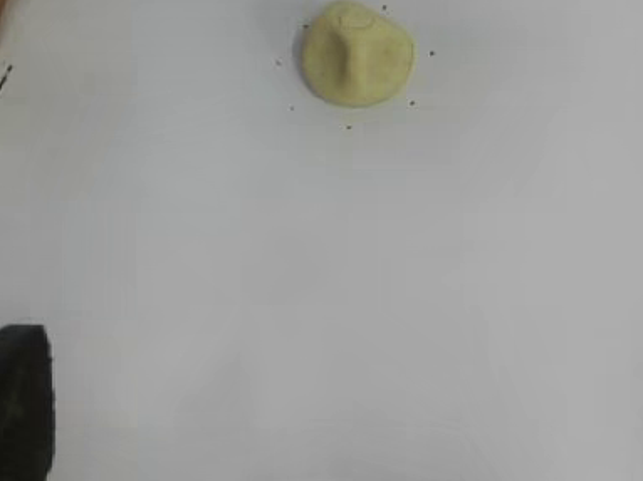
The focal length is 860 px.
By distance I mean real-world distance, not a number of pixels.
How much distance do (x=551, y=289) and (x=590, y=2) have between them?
18.1 centimetres

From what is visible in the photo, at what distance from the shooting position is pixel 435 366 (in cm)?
39.9

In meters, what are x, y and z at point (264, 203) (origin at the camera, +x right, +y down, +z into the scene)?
(-0.029, -0.019, 0.441)

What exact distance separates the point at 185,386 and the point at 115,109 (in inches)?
6.38

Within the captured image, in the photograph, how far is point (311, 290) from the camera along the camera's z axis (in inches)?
16.51

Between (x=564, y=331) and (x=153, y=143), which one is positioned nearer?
(x=564, y=331)

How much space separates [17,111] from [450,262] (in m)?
0.249

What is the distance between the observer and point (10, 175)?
1.502ft

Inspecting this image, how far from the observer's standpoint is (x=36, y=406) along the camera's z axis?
0.119 meters

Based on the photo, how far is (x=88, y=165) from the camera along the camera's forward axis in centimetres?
45.8

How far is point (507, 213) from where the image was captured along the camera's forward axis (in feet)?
1.408

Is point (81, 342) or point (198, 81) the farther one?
point (198, 81)

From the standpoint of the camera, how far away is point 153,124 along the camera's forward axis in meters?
0.466

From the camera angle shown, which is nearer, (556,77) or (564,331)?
(564,331)

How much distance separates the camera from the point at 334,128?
0.458 metres

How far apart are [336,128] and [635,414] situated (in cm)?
20.3

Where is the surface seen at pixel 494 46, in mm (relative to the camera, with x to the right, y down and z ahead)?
(97, -109, 473)

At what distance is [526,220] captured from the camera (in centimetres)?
42.7

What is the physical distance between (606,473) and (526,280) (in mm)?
92

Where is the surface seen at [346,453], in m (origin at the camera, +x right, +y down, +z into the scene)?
(0.011, 0.093, 0.386)

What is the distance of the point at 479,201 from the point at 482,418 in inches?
4.26
